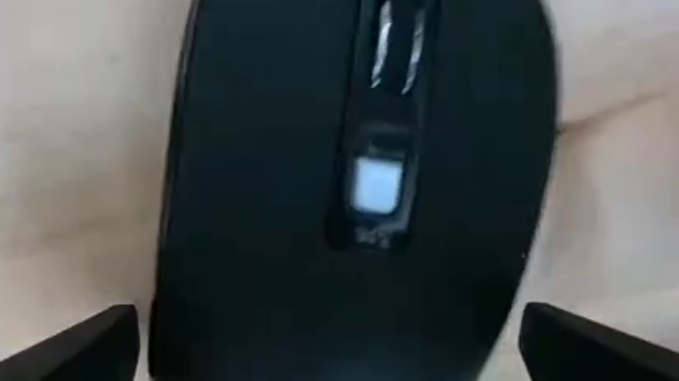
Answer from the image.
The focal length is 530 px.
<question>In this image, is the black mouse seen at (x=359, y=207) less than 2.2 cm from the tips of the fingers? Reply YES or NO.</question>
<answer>NO</answer>
